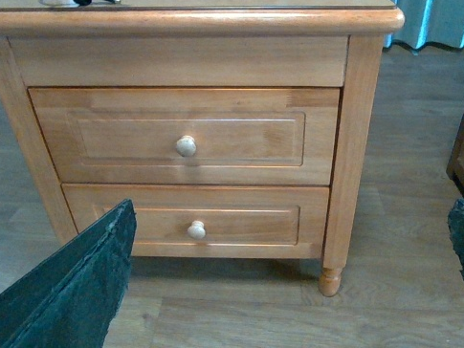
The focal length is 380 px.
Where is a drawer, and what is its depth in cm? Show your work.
Location: (269, 137)
Edges: (44, 135), (334, 137)
Size in pixels = sqrt((334 - 44)**2 + (137 - 135)**2) = 290 px
Actual size ~ 36.4 cm
Depth = focal length * actual size / size in pixels = 380 * 36.4 / 290 = 47.7 cm
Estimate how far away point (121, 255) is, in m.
0.091
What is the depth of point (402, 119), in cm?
113.3
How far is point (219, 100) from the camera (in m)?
0.448
